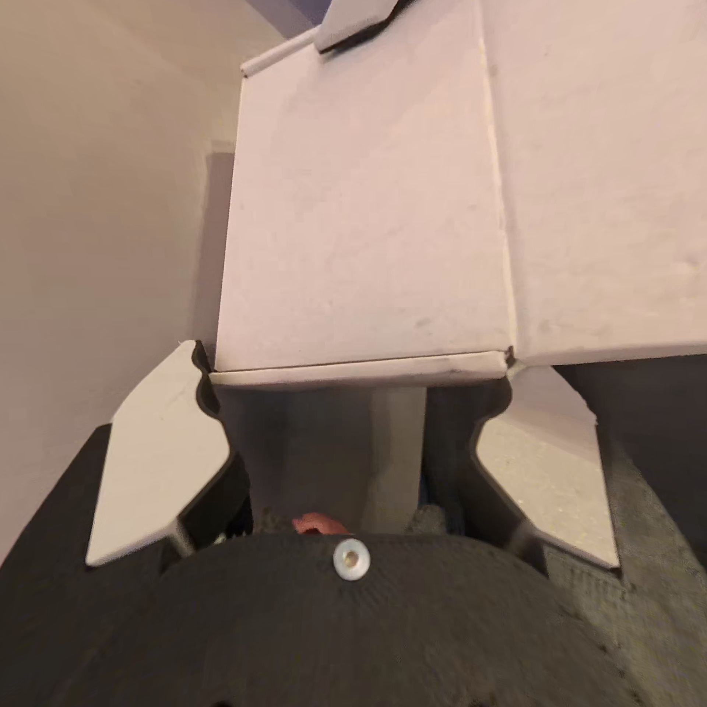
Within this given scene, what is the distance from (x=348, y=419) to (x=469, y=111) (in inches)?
5.95

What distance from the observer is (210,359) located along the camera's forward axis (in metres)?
0.14

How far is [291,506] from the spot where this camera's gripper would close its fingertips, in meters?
0.10

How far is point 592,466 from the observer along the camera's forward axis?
0.07 m

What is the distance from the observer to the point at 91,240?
0.410 feet

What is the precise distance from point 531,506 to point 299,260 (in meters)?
0.10

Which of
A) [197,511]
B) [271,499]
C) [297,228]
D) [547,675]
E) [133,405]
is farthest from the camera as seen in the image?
[271,499]

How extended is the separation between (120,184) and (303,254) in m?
0.10

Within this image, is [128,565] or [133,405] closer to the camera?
[128,565]

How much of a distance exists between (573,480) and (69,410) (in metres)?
0.16

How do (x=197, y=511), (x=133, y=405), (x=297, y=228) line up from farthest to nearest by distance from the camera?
(x=297, y=228) > (x=133, y=405) > (x=197, y=511)

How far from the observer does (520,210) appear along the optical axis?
80 mm

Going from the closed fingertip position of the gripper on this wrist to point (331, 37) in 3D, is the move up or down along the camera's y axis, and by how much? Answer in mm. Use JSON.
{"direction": "up", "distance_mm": 112}

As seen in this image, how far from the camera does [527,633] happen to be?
4.1 cm

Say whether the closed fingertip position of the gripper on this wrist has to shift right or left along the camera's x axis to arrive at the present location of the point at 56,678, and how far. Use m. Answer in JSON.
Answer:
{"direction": "left", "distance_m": 0.041}

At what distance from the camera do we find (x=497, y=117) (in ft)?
0.28

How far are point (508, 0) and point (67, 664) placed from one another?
181 millimetres

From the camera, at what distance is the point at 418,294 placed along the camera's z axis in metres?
0.09

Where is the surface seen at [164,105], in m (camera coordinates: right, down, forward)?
(-0.096, -0.126, 0.151)

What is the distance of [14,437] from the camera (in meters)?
0.10

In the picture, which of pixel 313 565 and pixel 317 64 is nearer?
pixel 313 565

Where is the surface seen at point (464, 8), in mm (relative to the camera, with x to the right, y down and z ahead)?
(37, -113, 98)

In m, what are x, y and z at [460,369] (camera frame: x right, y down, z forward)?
(0.029, 0.004, 0.081)

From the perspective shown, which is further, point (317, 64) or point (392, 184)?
point (317, 64)

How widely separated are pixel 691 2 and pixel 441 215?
6.9 centimetres

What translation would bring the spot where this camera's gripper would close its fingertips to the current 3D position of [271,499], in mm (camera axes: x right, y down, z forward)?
(-41, 84, 6)

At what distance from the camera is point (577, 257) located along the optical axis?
7.2 cm
